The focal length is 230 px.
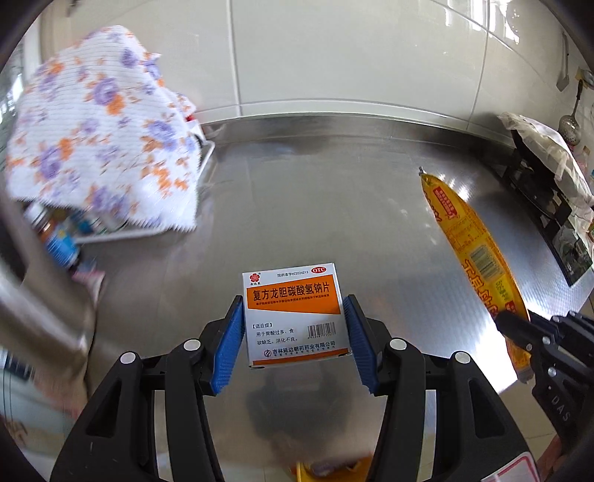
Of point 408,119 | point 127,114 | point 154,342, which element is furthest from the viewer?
point 408,119

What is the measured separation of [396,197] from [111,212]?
1.311 feet

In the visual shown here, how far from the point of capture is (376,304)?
0.202m

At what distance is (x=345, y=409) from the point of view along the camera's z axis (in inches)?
5.59

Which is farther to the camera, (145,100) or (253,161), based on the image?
(253,161)

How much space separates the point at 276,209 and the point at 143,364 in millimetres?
247

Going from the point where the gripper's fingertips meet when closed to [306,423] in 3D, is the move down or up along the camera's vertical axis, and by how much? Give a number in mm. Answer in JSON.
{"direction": "down", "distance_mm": 105}

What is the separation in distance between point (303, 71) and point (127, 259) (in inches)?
17.14

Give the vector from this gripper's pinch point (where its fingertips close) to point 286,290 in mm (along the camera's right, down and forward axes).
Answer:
(-4, -11, -19)

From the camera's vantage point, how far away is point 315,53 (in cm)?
31.7

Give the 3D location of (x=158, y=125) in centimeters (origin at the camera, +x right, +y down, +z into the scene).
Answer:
(-19.5, -16.7, 25.0)

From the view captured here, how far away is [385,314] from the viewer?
7.64 inches

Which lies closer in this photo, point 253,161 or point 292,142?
point 253,161

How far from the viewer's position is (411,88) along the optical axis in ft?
1.196

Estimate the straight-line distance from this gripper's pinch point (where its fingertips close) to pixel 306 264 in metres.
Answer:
0.106

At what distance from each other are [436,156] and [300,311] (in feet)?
1.613

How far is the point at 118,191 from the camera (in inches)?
8.68

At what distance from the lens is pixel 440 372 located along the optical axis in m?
0.060

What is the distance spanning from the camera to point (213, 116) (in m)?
0.397

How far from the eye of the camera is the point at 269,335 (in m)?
0.100

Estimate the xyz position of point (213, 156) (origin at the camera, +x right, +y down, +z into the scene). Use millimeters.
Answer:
(-158, -168, 398)

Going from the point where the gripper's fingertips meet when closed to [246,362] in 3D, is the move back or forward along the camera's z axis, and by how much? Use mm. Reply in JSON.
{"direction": "forward", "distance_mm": 39}

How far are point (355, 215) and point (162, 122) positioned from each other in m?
0.304

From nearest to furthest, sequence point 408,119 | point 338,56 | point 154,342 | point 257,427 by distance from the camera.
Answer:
point 257,427, point 154,342, point 338,56, point 408,119

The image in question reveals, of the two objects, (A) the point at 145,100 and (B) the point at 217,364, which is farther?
(A) the point at 145,100

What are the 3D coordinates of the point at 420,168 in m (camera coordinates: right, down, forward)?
(0.214, -0.128, 0.334)

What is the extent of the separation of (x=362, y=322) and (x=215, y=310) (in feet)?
0.510
